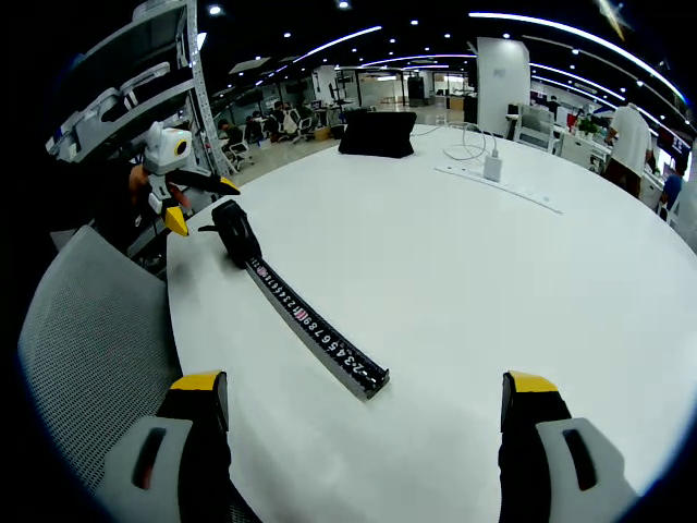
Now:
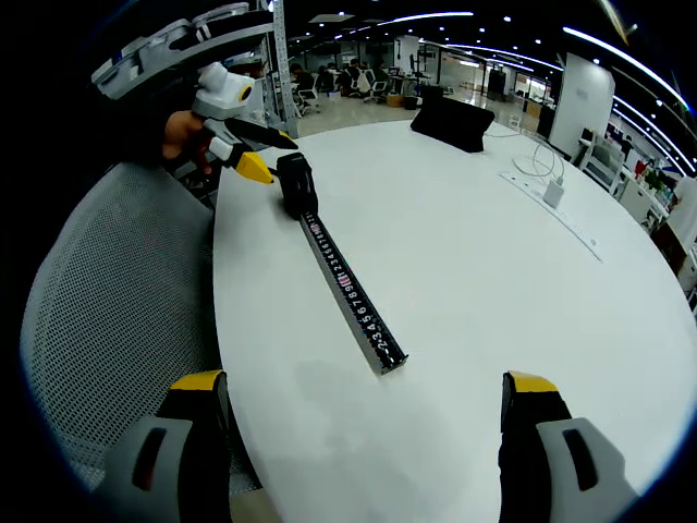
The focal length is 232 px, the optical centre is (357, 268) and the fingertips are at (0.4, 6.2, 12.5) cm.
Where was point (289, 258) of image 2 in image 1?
[243, 306]
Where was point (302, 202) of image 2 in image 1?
[244, 249]
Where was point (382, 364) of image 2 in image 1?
[364, 388]
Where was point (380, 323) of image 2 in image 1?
[349, 346]
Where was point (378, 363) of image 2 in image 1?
[360, 388]
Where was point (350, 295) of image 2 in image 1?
[310, 327]
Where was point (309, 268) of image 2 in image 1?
[265, 311]
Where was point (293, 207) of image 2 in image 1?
[237, 256]
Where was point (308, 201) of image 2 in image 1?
[249, 245]
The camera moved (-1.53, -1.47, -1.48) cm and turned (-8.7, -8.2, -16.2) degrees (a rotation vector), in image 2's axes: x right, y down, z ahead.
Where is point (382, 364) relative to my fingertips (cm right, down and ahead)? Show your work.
In image 1: (364, 388)
Lens distortion: too large to triangulate
Depth by eye: about 18.0 cm
Right of the camera: about 2.1 cm
Down from the camera: about 8.0 cm
From the fingertips = (right, down, depth) - fingertips = (2.1, 8.0, 18.0) - (0.4, 6.2, 12.5) = (1.7, 1.8, 5.5) cm
Between the fingers? no
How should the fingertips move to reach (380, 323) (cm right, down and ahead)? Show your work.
In image 1: (349, 346)
Lens distortion: too large to triangulate
Depth by eye: about 20.5 cm
Right of the camera = (x - centre x) * depth / focal length = (380 - 357) * 20.5 / 232 = 2.0 cm
Down from the camera = (y - centre y) * depth / focal length = (323 - 268) * 20.5 / 232 = 4.9 cm
From the fingertips = (right, down, depth) - fingertips = (2.0, 4.9, 20.5) - (0.4, 6.2, 12.5) = (1.6, -1.3, 8.0) cm
Between the fingers? no
